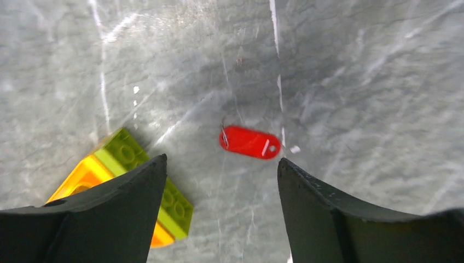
- Is the red tag positioned less than 33 mm from the arm's fingertips? Return a boolean.
- false
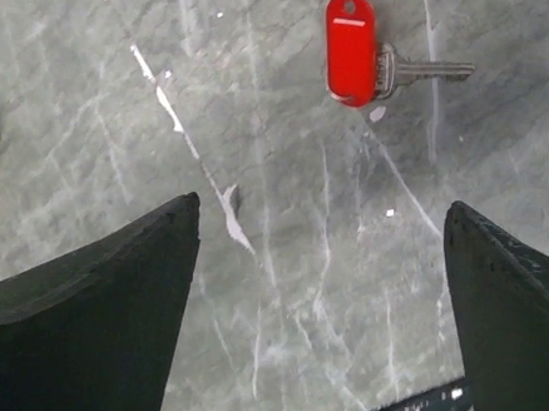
- Is the key located at x=400, y=72 positioned less than 200 mm from the arm's fingertips? Return a boolean.
- true
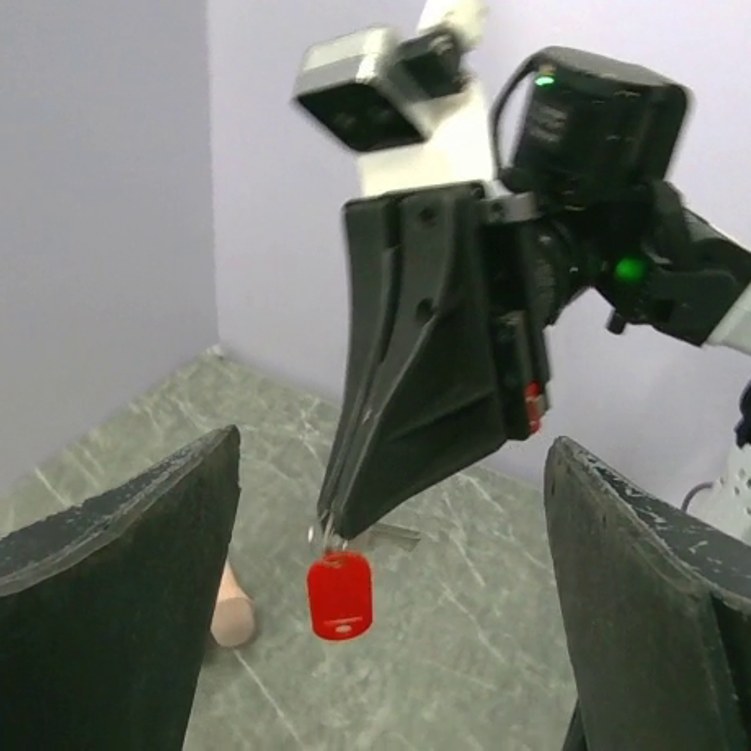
- Is the red tag located at x=342, y=575 positioned less than 140 mm from the arm's fingertips? Return a boolean.
- true
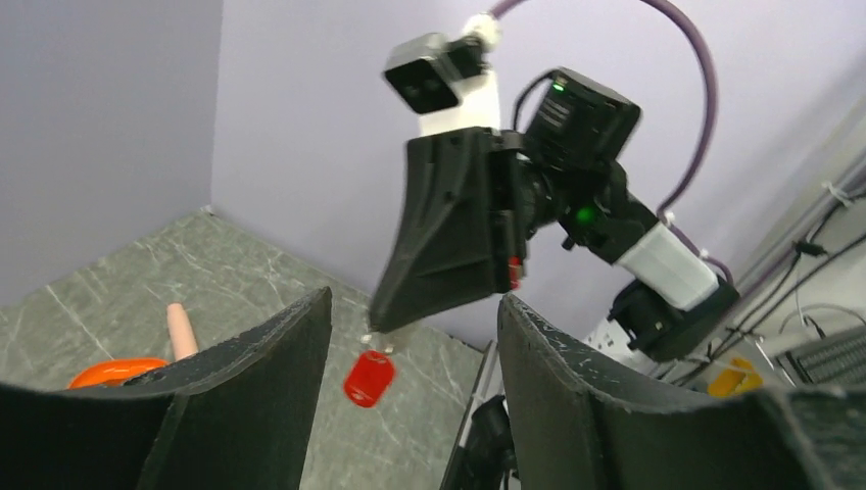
- Is the red tag located at x=365, y=385 positioned less than 80 mm from the arm's fingertips? Return a boolean.
- false
